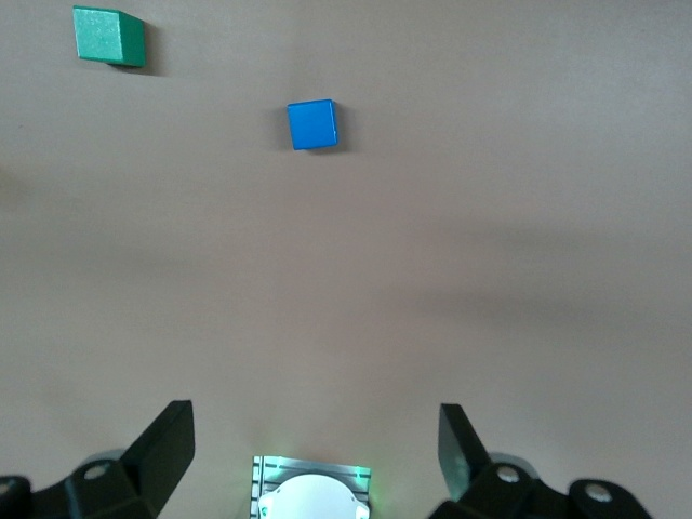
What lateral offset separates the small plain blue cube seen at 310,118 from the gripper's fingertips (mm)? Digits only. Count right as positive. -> -28
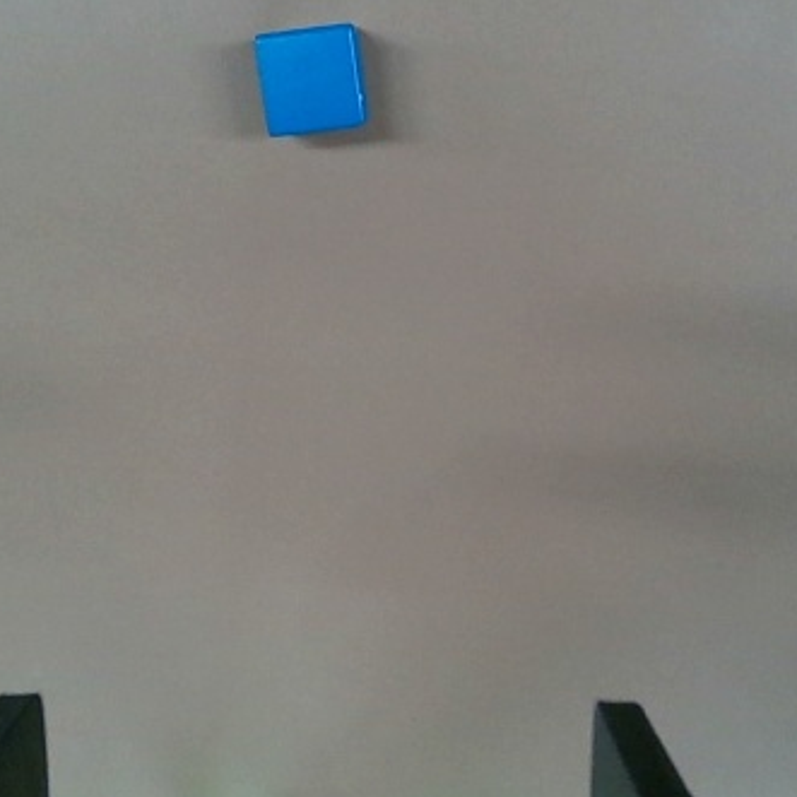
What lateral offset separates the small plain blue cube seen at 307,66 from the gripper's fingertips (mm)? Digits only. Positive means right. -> -28
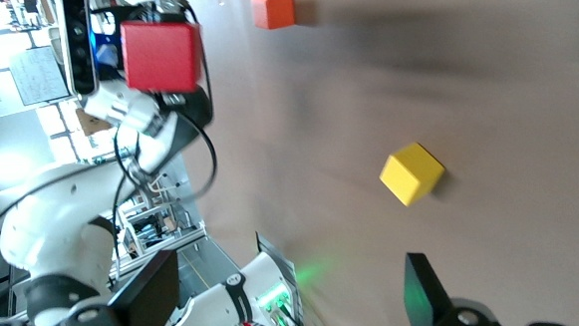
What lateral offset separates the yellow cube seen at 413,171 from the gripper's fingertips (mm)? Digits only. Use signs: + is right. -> 120
